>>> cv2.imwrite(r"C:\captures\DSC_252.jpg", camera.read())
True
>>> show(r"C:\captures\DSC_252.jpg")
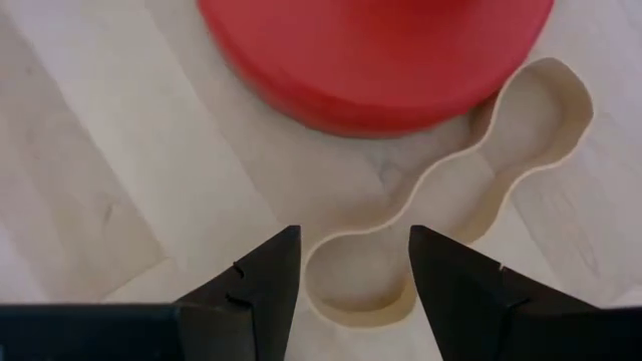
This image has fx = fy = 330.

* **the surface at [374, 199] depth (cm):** 14.3
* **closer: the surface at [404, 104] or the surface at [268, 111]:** surface at [404, 104]
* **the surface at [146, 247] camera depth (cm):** 13.4
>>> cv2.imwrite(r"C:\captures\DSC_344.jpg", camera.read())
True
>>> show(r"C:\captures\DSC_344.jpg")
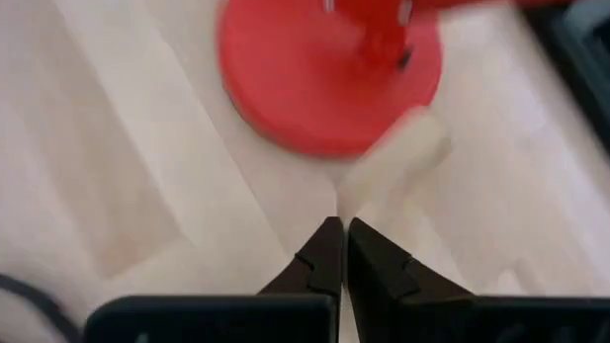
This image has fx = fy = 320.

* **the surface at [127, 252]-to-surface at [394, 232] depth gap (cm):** 2.7
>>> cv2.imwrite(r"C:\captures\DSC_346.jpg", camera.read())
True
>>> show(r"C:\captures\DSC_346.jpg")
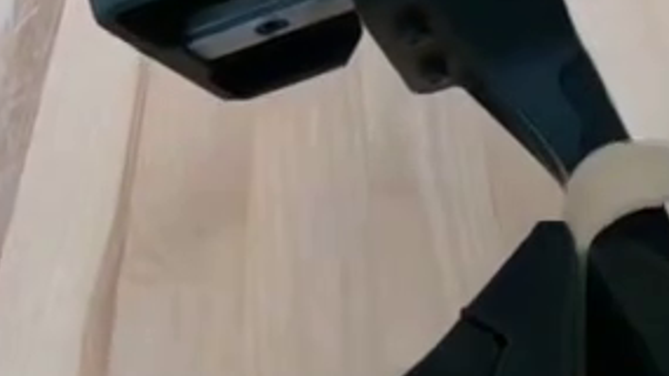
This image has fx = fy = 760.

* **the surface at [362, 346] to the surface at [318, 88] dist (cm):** 11.4
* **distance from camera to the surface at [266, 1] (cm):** 13.7
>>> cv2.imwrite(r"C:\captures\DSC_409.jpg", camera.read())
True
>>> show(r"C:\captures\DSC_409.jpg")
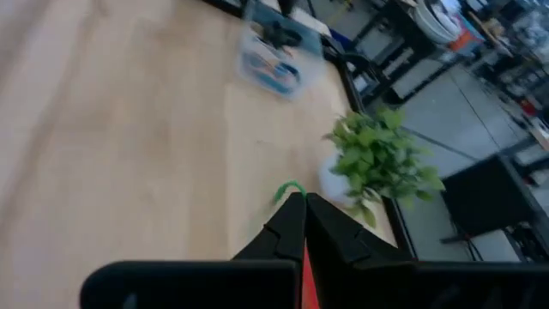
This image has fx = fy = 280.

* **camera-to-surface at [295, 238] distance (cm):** 6.9
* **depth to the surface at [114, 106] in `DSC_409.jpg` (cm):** 31.5
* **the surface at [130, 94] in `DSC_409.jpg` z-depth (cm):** 33.4
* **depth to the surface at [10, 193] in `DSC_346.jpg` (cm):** 33.3
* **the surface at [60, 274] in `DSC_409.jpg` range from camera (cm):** 21.7
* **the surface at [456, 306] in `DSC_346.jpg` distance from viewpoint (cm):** 26.2
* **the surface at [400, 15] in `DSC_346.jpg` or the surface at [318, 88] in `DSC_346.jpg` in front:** surface at [400, 15] in `DSC_346.jpg`
